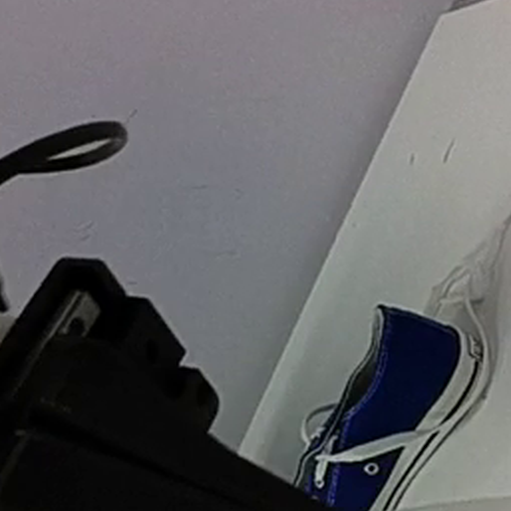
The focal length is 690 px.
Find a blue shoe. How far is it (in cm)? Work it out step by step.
Location: (418, 382)
Endpoints: (348, 381), (441, 442)
Size in pixels = sqrt((441 - 348)^2 + (442 - 381)^2) = 111 px
Real size ≈ 7.4 cm
Depth = focal length * real size / size in pixels = 690 * 7.4 / 111 = 46.0 cm
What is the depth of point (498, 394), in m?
0.430
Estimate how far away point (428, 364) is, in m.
0.431
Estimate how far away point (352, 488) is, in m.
0.456
